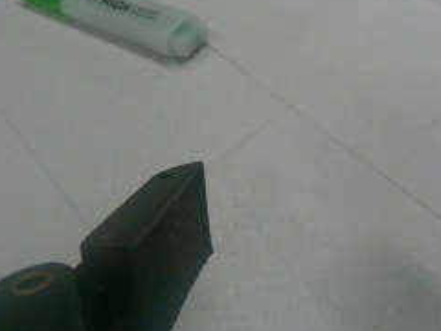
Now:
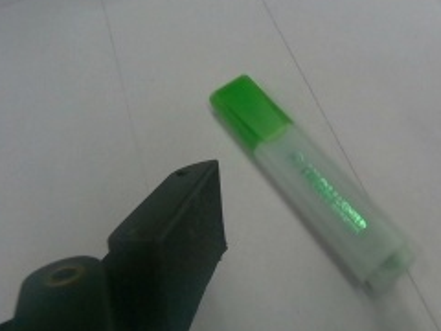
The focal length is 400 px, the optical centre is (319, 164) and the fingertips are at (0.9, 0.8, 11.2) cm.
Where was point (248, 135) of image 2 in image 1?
out of view
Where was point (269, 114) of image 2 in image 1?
out of view
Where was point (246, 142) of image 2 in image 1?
[50, 2]
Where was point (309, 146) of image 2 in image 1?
out of view
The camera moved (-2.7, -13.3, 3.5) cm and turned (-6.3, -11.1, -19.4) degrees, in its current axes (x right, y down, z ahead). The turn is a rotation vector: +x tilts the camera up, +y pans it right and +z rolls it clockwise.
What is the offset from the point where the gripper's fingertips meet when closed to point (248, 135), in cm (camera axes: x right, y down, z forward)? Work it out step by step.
In image 1: out of view, so can't triangulate
Depth ≈ 18.0 cm
Right of the camera = (x - centre x) * depth / focal length = (248 - 319) * 18.0 / 400 = -3.2 cm
Down from the camera = (y - centre y) * depth / focal length = (135 - 164) * 18.0 / 400 = -1.3 cm
From the fingertips = (right, down, depth) - fingertips = (-3.2, -1.3, 18.0) - (0.9, 0.8, 11.2) = (-4.1, -2.1, 6.8) cm
Between the fingers? no
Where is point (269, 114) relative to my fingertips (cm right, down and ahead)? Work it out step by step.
In image 1: out of view, so can't triangulate
Depth ≈ 18.2 cm
Right of the camera = (x - centre x) * depth / focal length = (269 - 319) * 18.2 / 400 = -2.3 cm
Down from the camera = (y - centre y) * depth / focal length = (114 - 164) * 18.2 / 400 = -2.3 cm
From the fingertips = (right, down, depth) - fingertips = (-2.3, -2.3, 18.2) - (0.9, 0.8, 11.2) = (-3.2, -3.1, 7.0) cm
Between the fingers? no
